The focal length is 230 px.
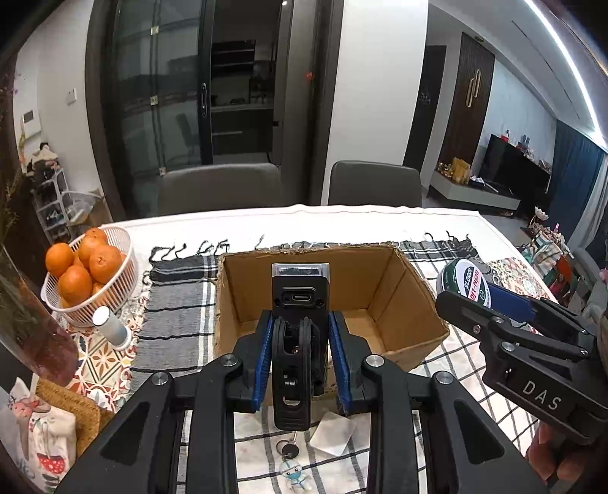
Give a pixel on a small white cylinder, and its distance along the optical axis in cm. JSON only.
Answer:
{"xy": [110, 326], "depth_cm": 26.0}

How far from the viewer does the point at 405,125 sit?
1287 millimetres

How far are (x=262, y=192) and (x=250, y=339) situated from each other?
585 mm

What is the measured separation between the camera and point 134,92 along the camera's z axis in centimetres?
87.7

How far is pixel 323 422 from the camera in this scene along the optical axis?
9.30 inches

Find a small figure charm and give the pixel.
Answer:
(292, 467)

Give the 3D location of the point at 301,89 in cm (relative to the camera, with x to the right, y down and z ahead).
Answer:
(-0.1, -110.0, 123.5)

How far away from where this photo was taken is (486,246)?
608 millimetres

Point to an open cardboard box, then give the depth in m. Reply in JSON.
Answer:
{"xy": [414, 300], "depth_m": 0.266}

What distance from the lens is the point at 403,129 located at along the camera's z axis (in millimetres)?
1304

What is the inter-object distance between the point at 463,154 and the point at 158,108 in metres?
3.214

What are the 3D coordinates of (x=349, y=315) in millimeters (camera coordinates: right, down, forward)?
(81, 94, 375)

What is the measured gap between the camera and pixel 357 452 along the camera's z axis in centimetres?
21.9

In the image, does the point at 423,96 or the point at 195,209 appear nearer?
the point at 195,209

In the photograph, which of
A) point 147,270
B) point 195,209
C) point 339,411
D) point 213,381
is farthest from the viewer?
point 195,209

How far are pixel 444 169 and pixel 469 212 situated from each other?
6.413ft

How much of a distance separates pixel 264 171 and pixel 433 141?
2722 millimetres

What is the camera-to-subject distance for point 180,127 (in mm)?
1140

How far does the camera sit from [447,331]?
0.662ft

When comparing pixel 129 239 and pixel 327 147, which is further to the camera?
pixel 327 147
